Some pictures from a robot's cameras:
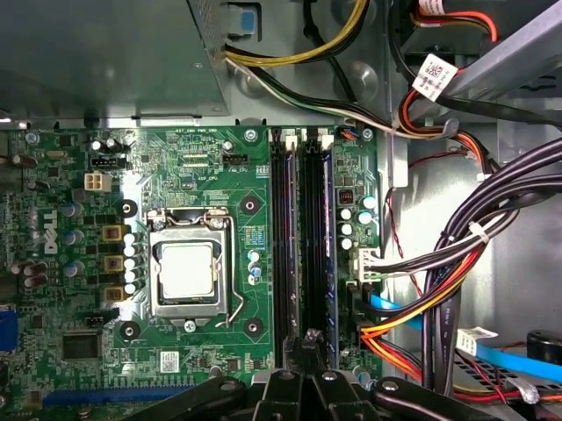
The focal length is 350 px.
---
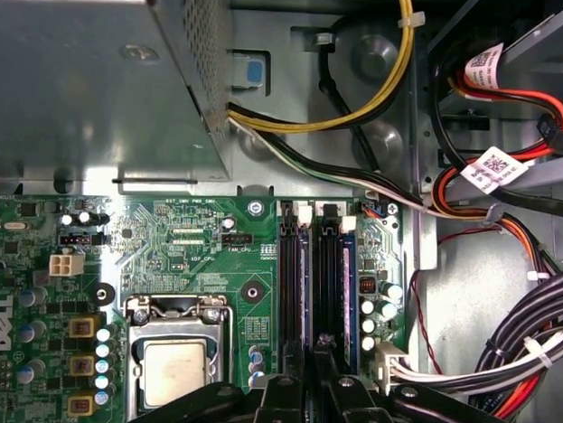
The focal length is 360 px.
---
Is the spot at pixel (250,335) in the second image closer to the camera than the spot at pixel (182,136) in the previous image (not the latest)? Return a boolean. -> true
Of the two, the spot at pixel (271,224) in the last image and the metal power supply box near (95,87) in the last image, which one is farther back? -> the spot at pixel (271,224) in the last image
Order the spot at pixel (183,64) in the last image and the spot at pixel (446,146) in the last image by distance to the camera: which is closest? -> the spot at pixel (183,64) in the last image
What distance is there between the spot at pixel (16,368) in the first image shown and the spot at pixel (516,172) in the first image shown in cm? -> 29.6 centimeters
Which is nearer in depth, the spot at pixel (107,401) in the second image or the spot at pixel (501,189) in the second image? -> the spot at pixel (501,189) in the second image
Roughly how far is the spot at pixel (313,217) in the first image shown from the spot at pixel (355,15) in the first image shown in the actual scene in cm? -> 10.8 centimeters
